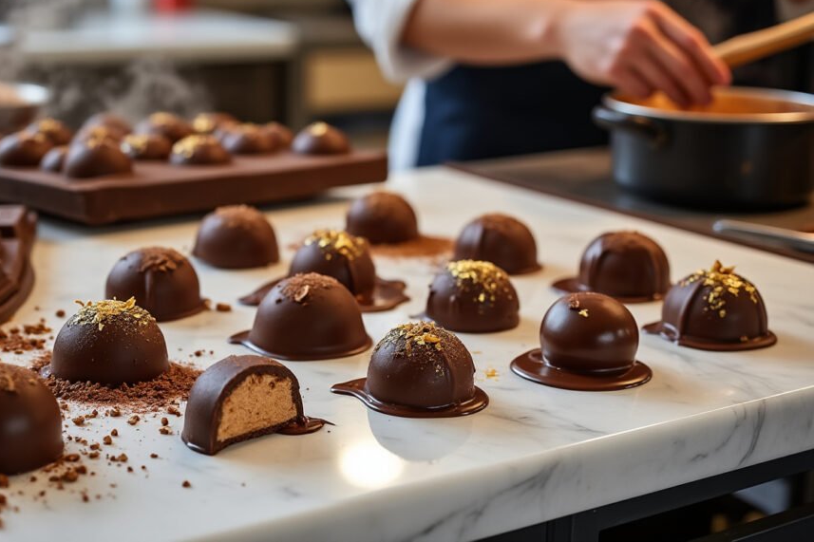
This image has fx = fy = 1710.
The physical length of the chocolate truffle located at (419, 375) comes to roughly 3.9 centimeters.
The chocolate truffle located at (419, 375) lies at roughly 46.9 centimeters from the camera.
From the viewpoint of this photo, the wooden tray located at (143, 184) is 64.8 centimeters away.
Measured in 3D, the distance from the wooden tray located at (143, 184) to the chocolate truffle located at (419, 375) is 21.2 centimeters.
